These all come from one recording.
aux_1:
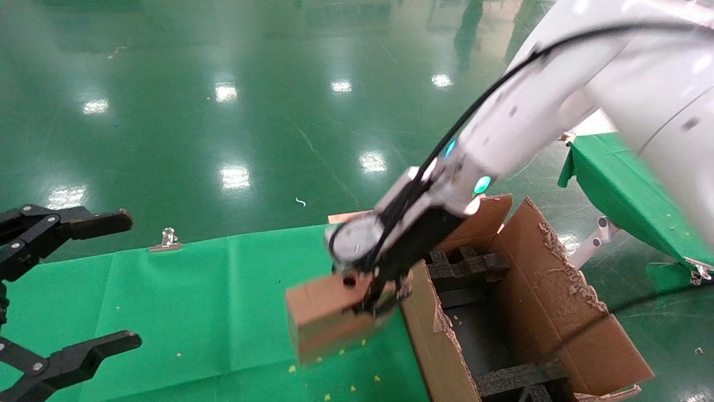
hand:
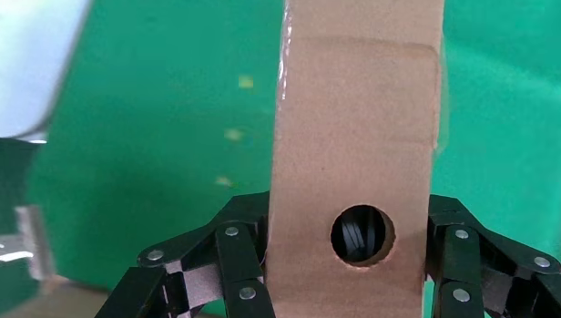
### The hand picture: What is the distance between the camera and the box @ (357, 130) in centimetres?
From where the picture was taken, the box @ (357, 130) is about 12.2 centimeters away.

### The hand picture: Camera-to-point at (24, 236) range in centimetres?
The range from the camera to the point at (24, 236) is 42.6 centimeters.

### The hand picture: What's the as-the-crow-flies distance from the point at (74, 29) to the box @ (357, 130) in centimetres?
The vector from the point at (74, 29) to the box @ (357, 130) has a length of 45.3 centimeters.

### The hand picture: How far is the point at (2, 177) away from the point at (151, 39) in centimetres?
As the crow flies, the point at (2, 177) to the point at (151, 39) is 22.5 centimeters.

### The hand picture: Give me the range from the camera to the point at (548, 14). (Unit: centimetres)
Seen from the camera, the point at (548, 14) lies at a depth of 44.9 centimeters.

